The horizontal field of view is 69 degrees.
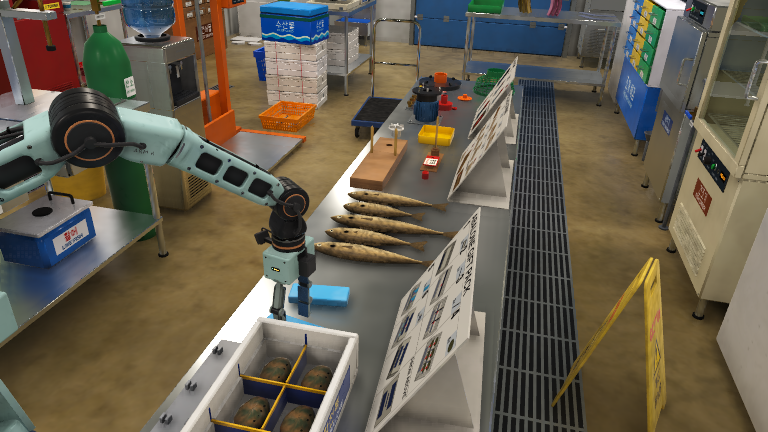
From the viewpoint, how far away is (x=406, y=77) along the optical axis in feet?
21.398

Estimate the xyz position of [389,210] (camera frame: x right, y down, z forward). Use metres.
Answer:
(0.016, -0.016, 1.667)

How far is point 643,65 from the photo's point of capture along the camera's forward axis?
4372mm

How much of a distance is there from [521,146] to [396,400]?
3954 mm

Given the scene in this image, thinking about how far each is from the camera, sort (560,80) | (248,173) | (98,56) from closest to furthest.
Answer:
(248,173) < (98,56) < (560,80)

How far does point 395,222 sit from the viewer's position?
160.2 cm

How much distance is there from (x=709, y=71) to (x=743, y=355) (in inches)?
54.89

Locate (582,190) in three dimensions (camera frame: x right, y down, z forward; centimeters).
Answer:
(136.8, -17.6, 387.0)

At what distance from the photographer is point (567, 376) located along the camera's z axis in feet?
7.413

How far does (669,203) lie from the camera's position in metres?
3.329

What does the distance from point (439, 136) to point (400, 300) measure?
3.749ft

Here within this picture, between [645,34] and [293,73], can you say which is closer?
[645,34]

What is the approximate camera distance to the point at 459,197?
1.796 metres

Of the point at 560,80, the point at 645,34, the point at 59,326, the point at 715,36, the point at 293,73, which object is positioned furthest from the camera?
the point at 560,80

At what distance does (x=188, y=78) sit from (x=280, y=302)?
2581 millimetres

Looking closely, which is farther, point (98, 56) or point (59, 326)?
point (98, 56)

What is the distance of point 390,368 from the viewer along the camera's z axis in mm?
1043

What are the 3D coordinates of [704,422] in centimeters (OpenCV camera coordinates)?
(118.2, 76.2, 207.1)

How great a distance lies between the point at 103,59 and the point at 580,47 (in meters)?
6.280

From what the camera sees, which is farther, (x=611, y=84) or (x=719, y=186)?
(x=611, y=84)

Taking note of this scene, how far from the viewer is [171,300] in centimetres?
261.8

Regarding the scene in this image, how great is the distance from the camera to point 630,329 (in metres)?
2.539

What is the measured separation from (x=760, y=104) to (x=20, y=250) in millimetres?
3034
